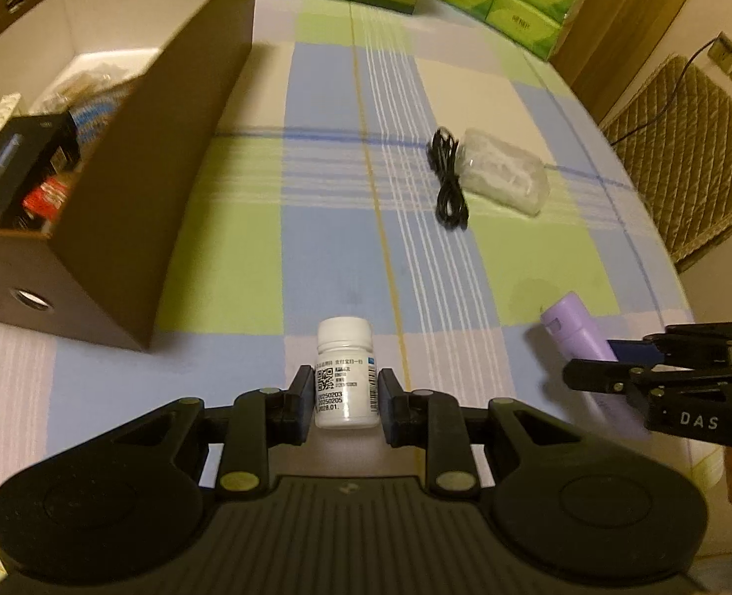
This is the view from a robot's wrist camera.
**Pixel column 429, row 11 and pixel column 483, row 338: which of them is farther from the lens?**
pixel column 429, row 11

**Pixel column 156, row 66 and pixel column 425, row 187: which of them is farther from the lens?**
pixel column 425, row 187

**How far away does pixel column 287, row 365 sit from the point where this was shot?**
202 millimeters

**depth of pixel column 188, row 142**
206 millimeters

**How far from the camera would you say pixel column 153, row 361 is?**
182 millimeters

